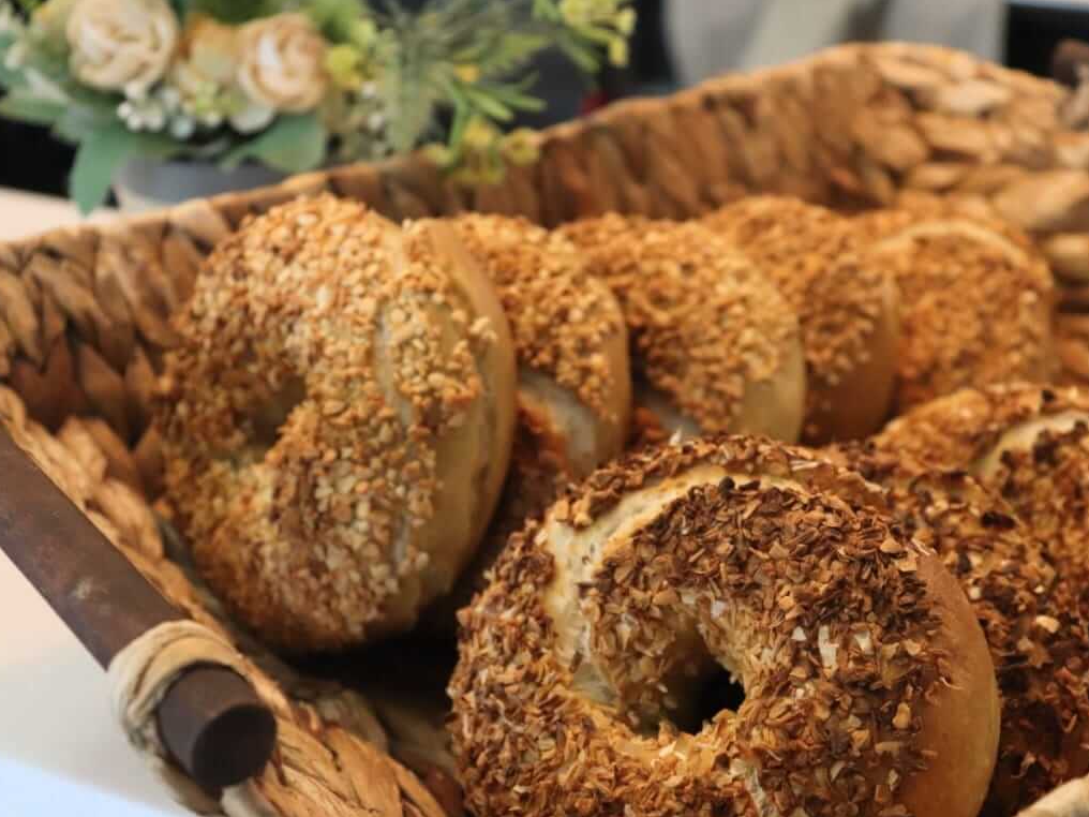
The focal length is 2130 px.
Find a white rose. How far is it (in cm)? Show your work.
Location: (283, 62)
Edge pixels: (265, 20), (302, 110)
Span in the image = √((302 - 265)² + (110 - 20)²) = 97 px
Physical span ≈ 3.5 cm
Distance = focal length · physical span / span in the image = 2130 · 3.5 / 97 = 76.9 cm
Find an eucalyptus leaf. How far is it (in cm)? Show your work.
Location: (284, 145)
Edge pixels: (221, 161), (325, 135)
Span in the image = √((325 - 221)² + (161 - 135)²) = 107 px
Physical span ≈ 3.9 cm
Distance = focal length · physical span / span in the image = 2130 · 3.9 / 107 = 77.6 cm
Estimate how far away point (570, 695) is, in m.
0.52
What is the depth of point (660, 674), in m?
0.52
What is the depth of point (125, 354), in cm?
64.4
